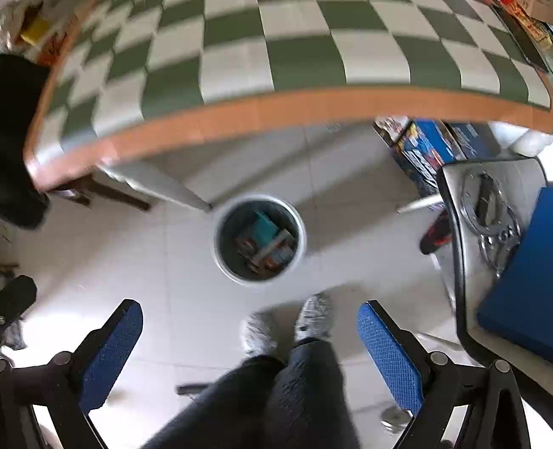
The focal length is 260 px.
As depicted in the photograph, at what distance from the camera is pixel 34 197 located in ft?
2.029

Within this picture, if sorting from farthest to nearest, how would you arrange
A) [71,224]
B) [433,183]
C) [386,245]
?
[71,224] → [386,245] → [433,183]

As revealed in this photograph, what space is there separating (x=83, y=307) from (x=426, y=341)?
152.2 centimetres

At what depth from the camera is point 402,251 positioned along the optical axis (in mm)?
878

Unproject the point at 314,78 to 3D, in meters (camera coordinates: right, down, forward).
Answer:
(0.042, -0.148, 0.237)

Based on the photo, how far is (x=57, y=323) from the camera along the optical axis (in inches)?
38.75

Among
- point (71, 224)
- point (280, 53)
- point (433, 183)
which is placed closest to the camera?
point (280, 53)

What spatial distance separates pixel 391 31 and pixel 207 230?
87.6 cm

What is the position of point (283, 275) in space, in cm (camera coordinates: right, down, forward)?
(2.0, 12.8, 65.7)

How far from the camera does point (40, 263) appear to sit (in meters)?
1.047

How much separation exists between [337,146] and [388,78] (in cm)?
75.0

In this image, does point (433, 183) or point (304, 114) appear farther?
point (433, 183)

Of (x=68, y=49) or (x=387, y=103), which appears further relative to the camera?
(x=68, y=49)

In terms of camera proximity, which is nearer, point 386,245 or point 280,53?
point 280,53

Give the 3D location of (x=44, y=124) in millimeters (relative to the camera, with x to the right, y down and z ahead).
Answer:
(-366, -166, 273)

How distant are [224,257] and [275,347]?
368 mm

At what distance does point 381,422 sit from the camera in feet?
2.481

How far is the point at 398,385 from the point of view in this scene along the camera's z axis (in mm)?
77

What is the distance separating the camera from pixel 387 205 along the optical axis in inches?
35.75

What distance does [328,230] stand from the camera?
3.016 feet

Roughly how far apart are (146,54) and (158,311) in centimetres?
93.9

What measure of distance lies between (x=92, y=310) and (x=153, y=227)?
0.540 m

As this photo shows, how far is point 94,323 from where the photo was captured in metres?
0.959
